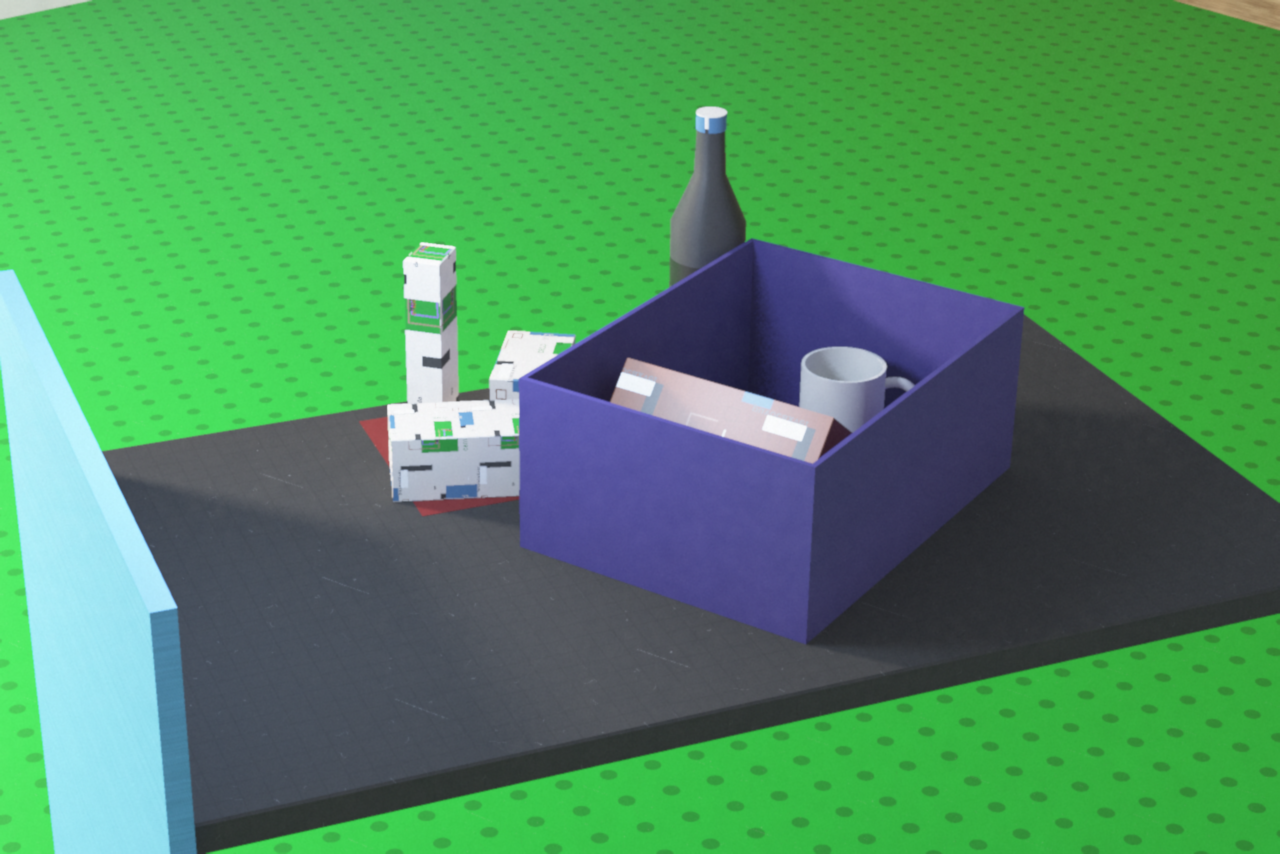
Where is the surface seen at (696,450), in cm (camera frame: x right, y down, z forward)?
(4.8, 2.0, 210.7)

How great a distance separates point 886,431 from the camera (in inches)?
84.53

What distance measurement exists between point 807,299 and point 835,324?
1.49 inches

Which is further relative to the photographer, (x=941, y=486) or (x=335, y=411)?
(x=335, y=411)

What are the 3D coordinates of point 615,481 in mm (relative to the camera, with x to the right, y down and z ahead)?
(-21, 48, 2171)

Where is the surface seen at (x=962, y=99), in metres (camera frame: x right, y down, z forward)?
(0.703, -0.713, 5.410)

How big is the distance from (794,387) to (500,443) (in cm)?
35.4

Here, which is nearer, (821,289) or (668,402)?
(668,402)

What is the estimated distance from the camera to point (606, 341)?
2.290 meters

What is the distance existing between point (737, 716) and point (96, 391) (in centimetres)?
224.4

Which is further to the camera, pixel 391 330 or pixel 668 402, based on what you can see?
pixel 391 330

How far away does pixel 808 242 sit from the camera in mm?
4660

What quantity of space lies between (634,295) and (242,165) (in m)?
1.007

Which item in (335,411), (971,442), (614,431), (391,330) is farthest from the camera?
(391,330)

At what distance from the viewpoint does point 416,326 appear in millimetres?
2372

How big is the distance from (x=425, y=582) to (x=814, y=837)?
0.937 meters

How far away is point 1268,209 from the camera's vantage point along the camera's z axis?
15.902ft

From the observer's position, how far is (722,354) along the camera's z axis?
249.0 centimetres

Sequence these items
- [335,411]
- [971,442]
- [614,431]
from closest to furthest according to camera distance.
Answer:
[614,431], [971,442], [335,411]

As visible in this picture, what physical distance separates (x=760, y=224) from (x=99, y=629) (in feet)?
9.350

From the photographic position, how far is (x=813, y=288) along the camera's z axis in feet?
8.085

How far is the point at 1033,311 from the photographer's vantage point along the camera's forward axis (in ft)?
14.392

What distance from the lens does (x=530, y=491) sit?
223.2 centimetres
